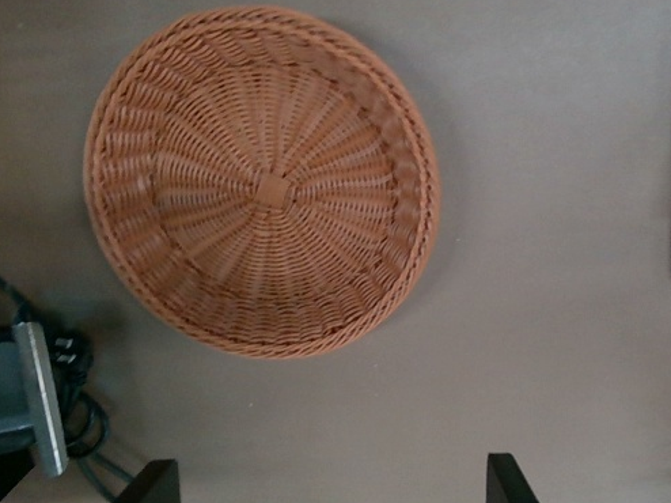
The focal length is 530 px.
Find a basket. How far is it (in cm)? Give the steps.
Position in the image: (262, 178)
Opposite edges: (84, 182), (438, 182)
Apparent size = 438 − 84 = 354 px
Actual size ≈ 28.9 cm
Distance = focal length × actual size ÷ apparent size = 530 × 28.9 ÷ 354 = 43.3 cm
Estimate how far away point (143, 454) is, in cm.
57.5
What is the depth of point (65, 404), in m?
0.525
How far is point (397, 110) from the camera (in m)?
0.417
